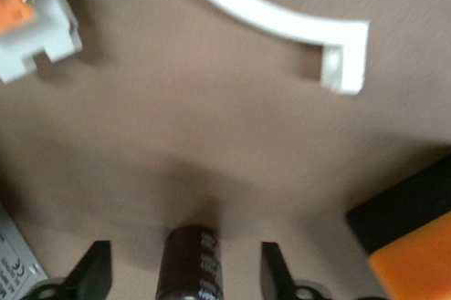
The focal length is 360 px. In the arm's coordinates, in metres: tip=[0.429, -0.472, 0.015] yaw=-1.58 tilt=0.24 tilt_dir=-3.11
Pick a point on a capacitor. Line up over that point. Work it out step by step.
Capacitor: at (190, 284)
Spot straight below the gripper: (185, 269)
Error right in the image: about 0.003 m
Error up in the image: about 0.010 m (as if seen from straight overhead; perspective puts the point's pixel below the landing spot)
Image right, in the arm's axes = (cos(yaw), sin(yaw)) = (cos(-1.58), sin(-1.58)) = (-0.009, -1.000)
Image up, in the arm's axes = (-sin(yaw), cos(yaw)) = (1.000, -0.009)
Move = error right * image right + error up * image up = 0.003 * (-0.009, -1.000) + 0.010 * (1.000, -0.009) = (0.010, -0.003) m
Target = tip + move = (0.429, -0.472) + (0.010, -0.003) = (0.439, -0.475) m
Distance to move = sqrt(0.010^2 + (-0.003)^2) = 0.010 m
Lined up before the move (within 0.02 m)? 0.010 < 0.02, so yes
